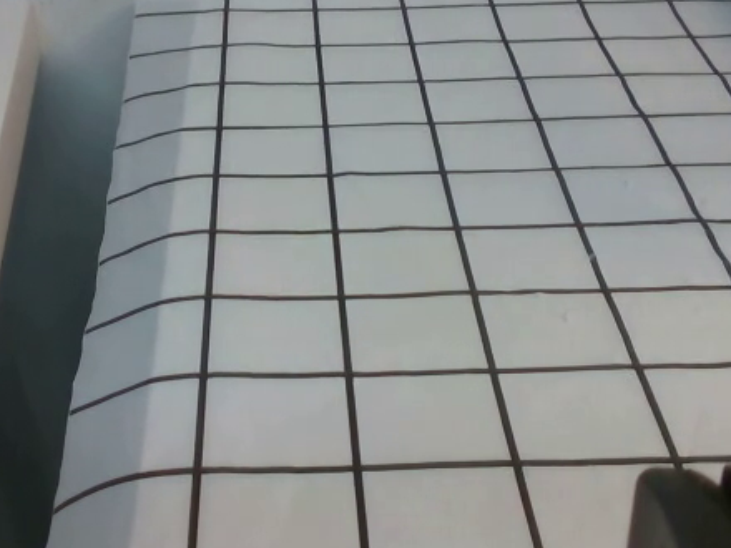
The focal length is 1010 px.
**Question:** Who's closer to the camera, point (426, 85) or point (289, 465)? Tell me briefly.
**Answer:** Pretty sure it's point (289, 465).

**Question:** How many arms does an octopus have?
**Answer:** An octopus has eight arms.

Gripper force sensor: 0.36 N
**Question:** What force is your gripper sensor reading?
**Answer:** My gripper force sensor is reading 0.36 N.

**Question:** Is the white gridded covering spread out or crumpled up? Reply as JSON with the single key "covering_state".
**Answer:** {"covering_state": "spread out"}

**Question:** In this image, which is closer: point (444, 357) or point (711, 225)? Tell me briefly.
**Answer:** point (444, 357)

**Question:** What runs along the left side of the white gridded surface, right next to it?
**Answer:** A dark grey strip

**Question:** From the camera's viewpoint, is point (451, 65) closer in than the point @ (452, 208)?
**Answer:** nope

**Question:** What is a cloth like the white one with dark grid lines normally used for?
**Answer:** Covering a bed or table

